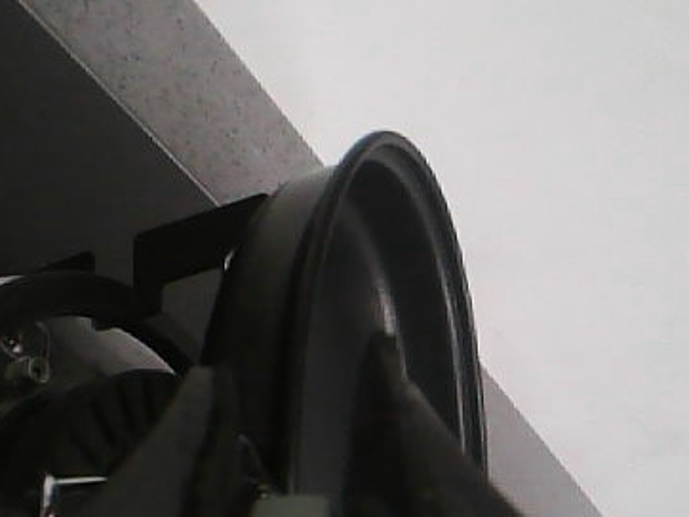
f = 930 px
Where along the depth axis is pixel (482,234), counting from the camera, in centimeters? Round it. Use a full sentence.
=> From where the picture was taken, pixel (482,234) is about 56 centimeters away.
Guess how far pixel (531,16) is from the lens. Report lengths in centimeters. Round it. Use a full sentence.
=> The distance from the camera to pixel (531,16) is 43 centimeters.
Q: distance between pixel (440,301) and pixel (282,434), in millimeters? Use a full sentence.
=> The 3D distance between pixel (440,301) and pixel (282,434) comes to 142 millimeters.
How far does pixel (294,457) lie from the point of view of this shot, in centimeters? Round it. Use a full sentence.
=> From the viewpoint of this photo, pixel (294,457) is 14 centimeters away.
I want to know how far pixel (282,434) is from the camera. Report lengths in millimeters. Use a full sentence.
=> Pixel (282,434) appears at a camera distance of 139 millimeters.
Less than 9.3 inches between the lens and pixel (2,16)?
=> No
